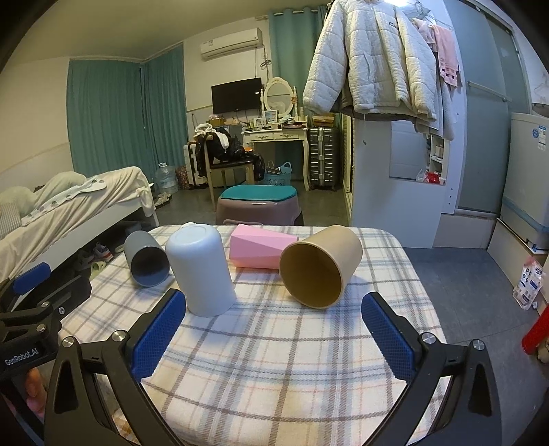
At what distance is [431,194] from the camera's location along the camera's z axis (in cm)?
99.3

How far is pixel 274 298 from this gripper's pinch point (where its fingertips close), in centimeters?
14.9

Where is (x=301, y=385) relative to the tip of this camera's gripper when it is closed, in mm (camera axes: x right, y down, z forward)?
(24, 108, 27)

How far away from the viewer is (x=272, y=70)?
84.14 inches

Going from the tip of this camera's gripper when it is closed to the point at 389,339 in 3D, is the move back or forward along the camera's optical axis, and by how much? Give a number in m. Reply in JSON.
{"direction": "back", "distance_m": 0.058}

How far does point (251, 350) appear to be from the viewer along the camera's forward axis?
19.8 centimetres

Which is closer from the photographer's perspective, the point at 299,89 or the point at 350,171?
the point at 350,171

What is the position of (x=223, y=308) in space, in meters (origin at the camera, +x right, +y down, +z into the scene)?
(-0.063, 0.098, 0.247)

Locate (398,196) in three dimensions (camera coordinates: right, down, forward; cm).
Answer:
(71.2, -19.7, 106.0)

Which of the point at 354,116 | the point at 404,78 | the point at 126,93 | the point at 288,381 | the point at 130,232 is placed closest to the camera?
the point at 288,381

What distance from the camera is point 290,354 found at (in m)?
0.19

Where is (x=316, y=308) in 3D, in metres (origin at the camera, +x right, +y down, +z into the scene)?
(0.051, 0.095, 0.241)

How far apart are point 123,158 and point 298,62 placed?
295.0cm

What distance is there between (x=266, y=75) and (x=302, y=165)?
1.31m

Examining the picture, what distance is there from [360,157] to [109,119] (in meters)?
3.44

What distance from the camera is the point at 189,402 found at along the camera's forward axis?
137 millimetres

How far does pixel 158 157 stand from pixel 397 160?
3669mm

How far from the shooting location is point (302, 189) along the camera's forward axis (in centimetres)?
238.7

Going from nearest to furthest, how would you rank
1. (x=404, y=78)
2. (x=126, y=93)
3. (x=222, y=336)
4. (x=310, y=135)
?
(x=222, y=336), (x=404, y=78), (x=310, y=135), (x=126, y=93)

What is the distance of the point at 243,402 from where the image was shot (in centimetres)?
14.2

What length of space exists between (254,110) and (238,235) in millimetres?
2683

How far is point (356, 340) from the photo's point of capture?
0.19 m

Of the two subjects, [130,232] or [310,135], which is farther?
[310,135]

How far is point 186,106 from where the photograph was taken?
8.801ft

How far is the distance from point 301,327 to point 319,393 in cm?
8.4

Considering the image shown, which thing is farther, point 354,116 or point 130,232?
point 130,232

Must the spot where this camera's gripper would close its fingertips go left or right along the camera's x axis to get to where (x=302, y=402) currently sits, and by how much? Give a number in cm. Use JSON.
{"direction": "right", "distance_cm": 2.4}
